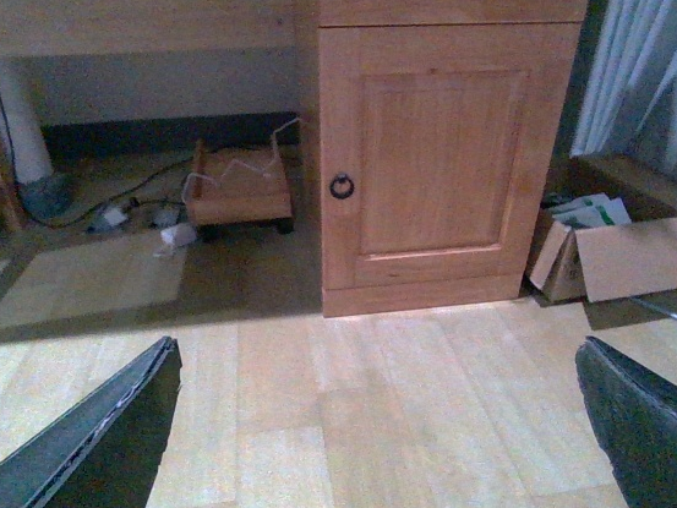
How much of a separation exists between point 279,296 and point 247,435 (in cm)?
34.8

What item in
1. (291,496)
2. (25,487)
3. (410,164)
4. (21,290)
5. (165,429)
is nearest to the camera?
(25,487)

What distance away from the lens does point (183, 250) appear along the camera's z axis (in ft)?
3.910

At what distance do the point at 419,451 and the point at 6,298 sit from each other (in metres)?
0.918

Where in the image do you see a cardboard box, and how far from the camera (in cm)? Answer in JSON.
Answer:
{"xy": [610, 255], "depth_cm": 85.3}

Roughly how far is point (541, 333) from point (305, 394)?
46.1 centimetres

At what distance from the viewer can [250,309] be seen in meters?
0.989

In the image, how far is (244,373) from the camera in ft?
2.737

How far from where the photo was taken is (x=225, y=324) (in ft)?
3.110

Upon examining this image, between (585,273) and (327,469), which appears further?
(585,273)

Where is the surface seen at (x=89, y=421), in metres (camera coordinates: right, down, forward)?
(-0.038, 0.026, 0.074)

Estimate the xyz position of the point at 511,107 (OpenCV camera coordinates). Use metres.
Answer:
(0.282, -0.240, 0.792)

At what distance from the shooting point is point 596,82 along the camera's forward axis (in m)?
1.051

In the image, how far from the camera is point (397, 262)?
2.941ft

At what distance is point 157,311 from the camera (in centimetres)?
99.1

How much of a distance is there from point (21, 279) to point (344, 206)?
0.794m

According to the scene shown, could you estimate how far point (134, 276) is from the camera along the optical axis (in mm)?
1104

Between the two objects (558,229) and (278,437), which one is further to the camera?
(558,229)
